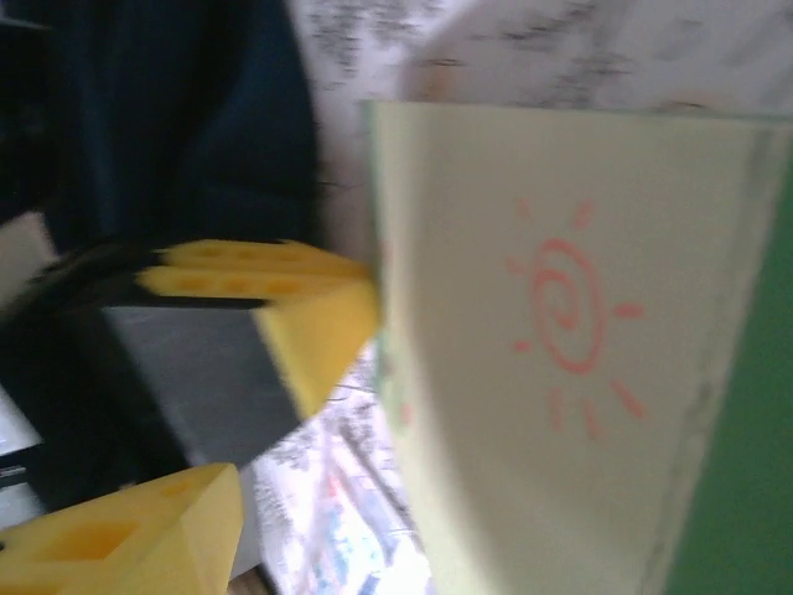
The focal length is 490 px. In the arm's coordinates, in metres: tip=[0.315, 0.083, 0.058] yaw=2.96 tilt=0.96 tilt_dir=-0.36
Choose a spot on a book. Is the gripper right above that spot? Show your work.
Book: pixel (587, 265)
Going straight down, the gripper lands at: (530, 421)
Offset right in the picture ~ 0.011 m
Offset up in the picture ~ 0.039 m
Picture right, in the arm's axes = (cos(yaw), sin(yaw)) = (cos(2.96), sin(2.96)) = (-0.984, 0.181)
Picture up, in the arm's axes = (-sin(yaw), cos(yaw)) = (-0.181, -0.984)
Move = offset right * picture right + offset up * picture up = 0.011 * (-0.984, 0.181) + 0.039 * (-0.181, -0.984) = (-0.018, -0.036) m
Goal = tip + move = (0.315, 0.083) + (-0.018, -0.036) = (0.297, 0.047) m
Distance to move = sqrt((-0.018)**2 + (-0.036)**2) = 0.040 m
Lined up (within 0.02 m)? 0.040 >= 0.02, so no
